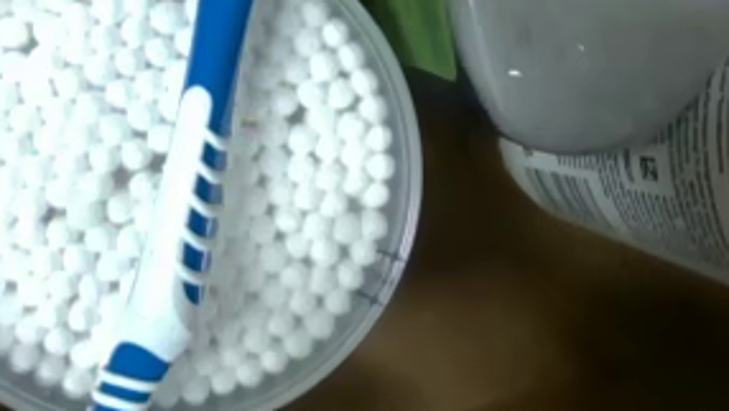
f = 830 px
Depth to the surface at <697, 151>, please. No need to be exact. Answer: approximately 131 mm
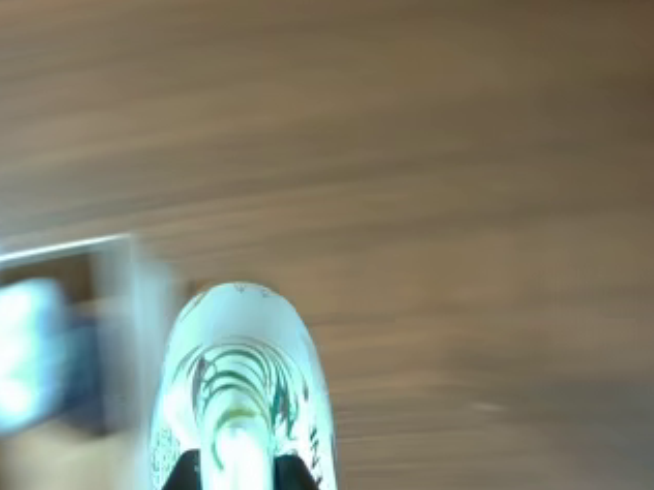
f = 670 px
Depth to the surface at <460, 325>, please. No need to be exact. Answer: approximately 433 mm
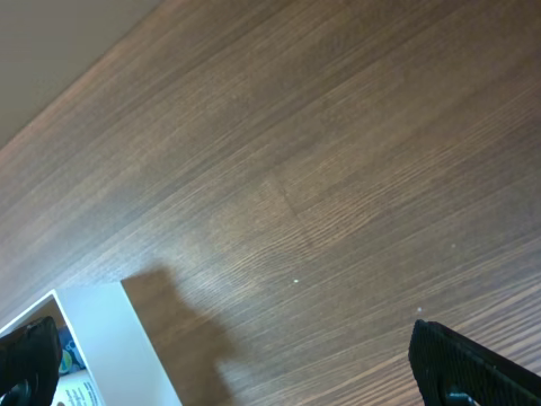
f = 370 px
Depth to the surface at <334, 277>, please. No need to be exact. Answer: approximately 379 mm
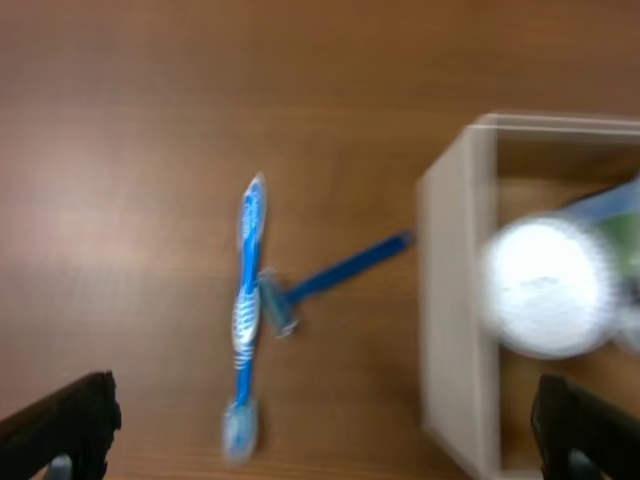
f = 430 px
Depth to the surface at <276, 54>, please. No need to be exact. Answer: approximately 338 mm
